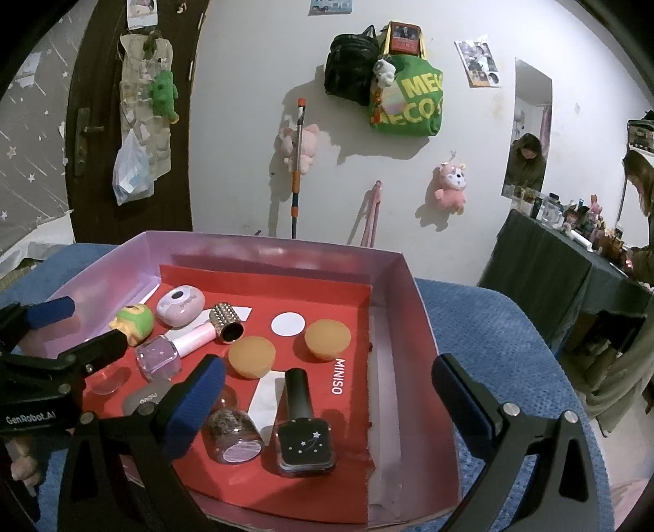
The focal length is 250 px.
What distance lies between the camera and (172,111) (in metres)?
0.783

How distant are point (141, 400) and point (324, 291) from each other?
0.643 feet

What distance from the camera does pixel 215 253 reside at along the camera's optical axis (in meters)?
0.258

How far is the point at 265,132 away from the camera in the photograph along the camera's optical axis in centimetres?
106.5

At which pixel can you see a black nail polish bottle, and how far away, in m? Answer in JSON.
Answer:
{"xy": [303, 430], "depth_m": 0.128}

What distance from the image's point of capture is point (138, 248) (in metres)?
0.245

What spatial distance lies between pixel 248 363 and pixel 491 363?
230mm

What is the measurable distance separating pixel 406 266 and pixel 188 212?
146.7 cm

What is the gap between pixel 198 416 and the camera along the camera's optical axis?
76 millimetres

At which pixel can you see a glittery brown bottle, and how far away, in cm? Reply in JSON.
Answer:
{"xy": [233, 434], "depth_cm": 11.5}

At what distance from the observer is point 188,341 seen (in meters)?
0.185

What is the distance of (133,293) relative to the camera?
0.246m

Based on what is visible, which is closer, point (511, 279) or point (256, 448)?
point (256, 448)

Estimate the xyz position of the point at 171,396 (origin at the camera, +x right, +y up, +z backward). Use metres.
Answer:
(-0.055, -0.040, -0.070)

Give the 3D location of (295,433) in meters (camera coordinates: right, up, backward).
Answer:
(-0.018, -0.086, -0.126)

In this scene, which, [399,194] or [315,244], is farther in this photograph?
[399,194]

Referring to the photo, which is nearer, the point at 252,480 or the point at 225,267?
the point at 252,480

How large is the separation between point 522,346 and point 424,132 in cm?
101.7

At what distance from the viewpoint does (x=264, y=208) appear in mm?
1278
